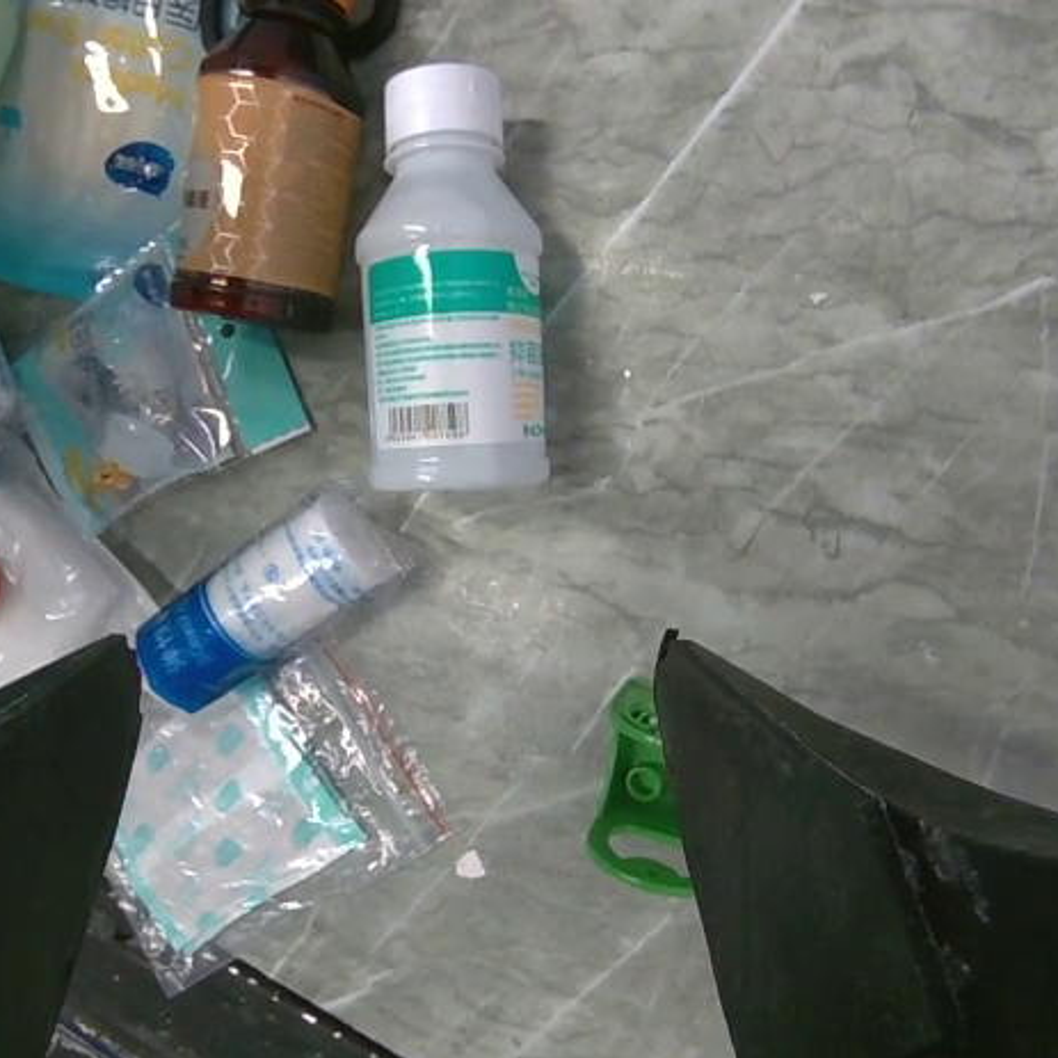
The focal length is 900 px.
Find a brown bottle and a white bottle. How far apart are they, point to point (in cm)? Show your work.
Brown bottle: pixel (282, 103), depth ≈ 22.2 cm
White bottle: pixel (449, 250), depth ≈ 20.3 cm
Offset in the image plane ≈ 5.9 cm
Depth offset = 22.2 − 20.3 = 1.9 cm
Straight-line distance = √(offset in the image plane² + depth offset²) = √(5.9² + 1.9²) = 6.2 cm
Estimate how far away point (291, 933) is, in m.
0.295
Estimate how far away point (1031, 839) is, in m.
0.067
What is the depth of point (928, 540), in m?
0.209
